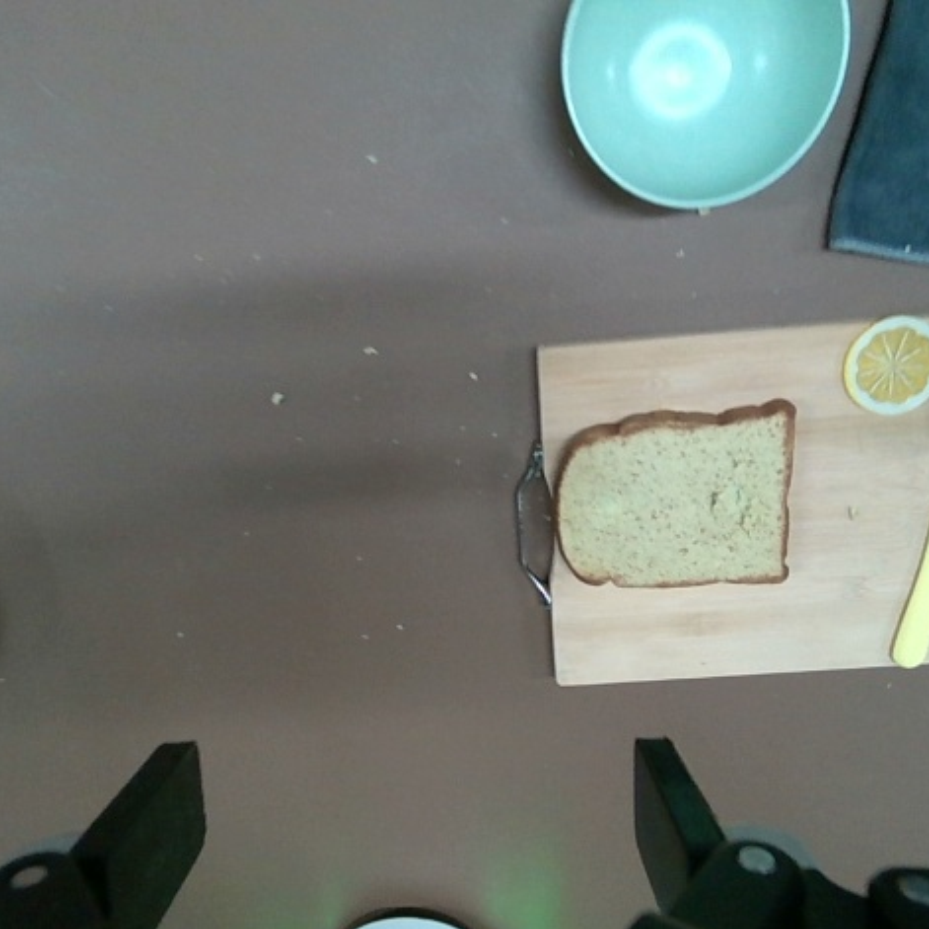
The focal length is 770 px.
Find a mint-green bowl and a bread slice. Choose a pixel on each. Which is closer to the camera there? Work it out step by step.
Mint-green bowl: pixel (699, 99), depth ≈ 40.1 cm
Bread slice: pixel (669, 498), depth ≈ 46.3 cm
Comparison: 40.1 < 46.3
Closer: mint-green bowl
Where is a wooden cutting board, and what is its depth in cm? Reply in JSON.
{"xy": [866, 468], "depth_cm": 46.9}
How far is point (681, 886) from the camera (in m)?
0.11
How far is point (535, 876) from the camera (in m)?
0.61
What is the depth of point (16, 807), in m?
0.60
